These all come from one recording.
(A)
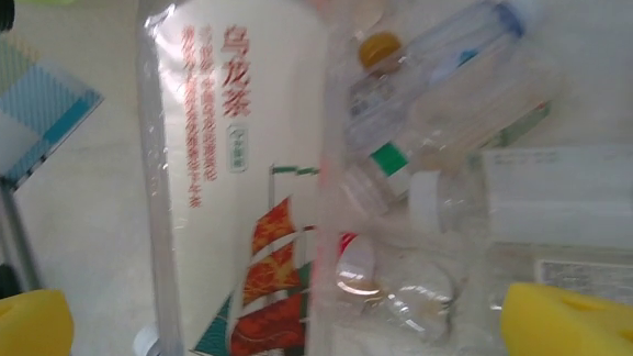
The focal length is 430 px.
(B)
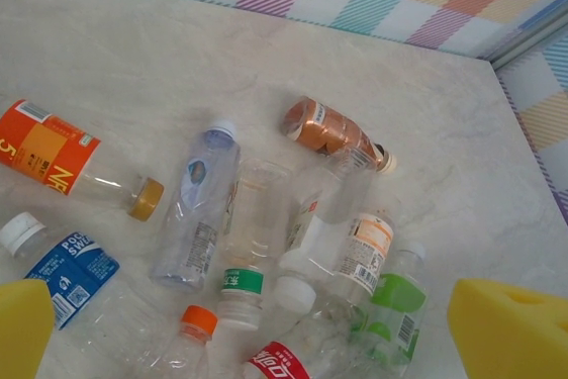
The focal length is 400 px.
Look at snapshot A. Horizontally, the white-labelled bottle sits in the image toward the right.
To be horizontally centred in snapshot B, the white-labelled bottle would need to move right.
